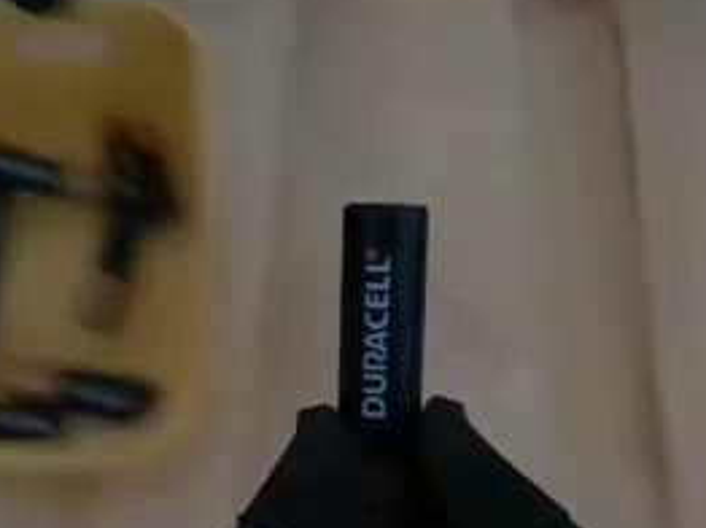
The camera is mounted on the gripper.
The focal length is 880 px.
how far apart the black Duracell battery at pixel (383, 321) and the yellow tray at pixel (36, 243)
I need it in centimetres. Answer in JSON. Answer: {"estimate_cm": 23.2}
Next: overall length of the black Duracell battery. I need it in centimetres. Answer in JSON. Answer: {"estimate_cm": 2.7}
Please report the distance between the lens and the black Duracell battery. I need it in centimetres. Answer in JSON. Answer: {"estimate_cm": 9.8}
Could you estimate how far the yellow tray is from the camera? I need it in centimetres. Answer in JSON. Answer: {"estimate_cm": 30.8}
